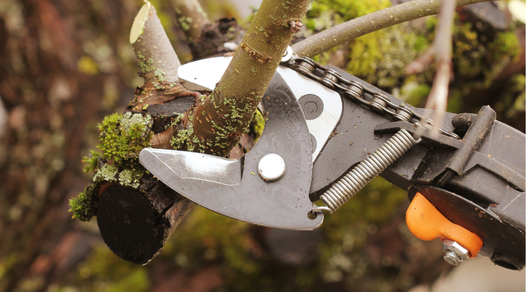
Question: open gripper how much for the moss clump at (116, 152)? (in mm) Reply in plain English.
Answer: roughly 26 millimetres

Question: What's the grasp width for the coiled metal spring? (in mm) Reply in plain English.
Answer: Around 9 millimetres across.

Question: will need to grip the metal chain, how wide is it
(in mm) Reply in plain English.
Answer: That'd be about 8 millimetres.

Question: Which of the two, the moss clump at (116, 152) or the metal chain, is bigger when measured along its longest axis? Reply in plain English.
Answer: Larger one: the metal chain.

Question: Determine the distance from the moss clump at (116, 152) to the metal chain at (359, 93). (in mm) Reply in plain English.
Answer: I'd say 121 millimetres.

